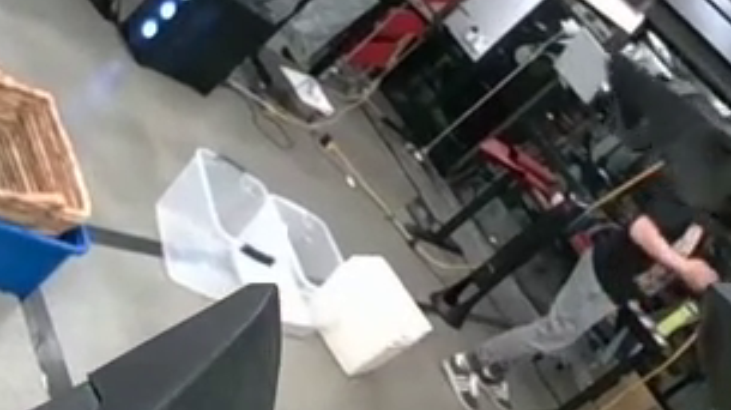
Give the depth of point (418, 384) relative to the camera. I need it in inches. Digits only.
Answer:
134.7
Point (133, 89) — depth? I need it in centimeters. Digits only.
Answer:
323.7
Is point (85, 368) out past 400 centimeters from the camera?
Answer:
no
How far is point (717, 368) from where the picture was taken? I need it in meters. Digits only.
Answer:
0.093
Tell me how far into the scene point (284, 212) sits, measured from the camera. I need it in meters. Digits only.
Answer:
2.984
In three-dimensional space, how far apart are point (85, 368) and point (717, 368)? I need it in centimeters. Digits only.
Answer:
204.5
